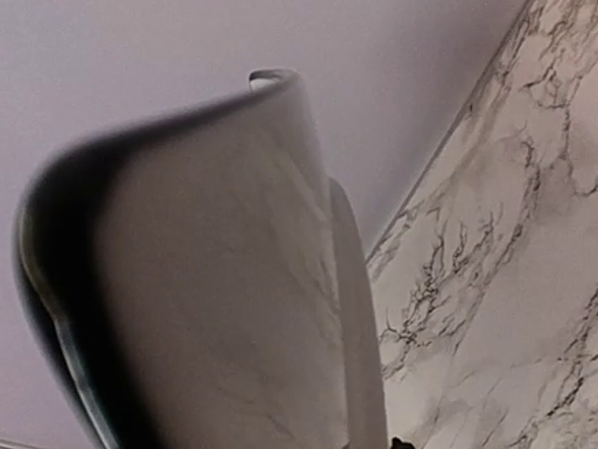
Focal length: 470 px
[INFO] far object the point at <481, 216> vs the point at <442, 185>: The point at <442, 185>.
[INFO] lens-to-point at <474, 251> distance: 30.2 centimeters.
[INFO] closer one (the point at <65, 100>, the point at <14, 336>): The point at <65, 100>.
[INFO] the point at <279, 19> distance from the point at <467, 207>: 18.8 centimeters.
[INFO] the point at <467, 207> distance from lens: 32.0 centimeters.
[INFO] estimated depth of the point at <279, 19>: 31.3 centimeters.
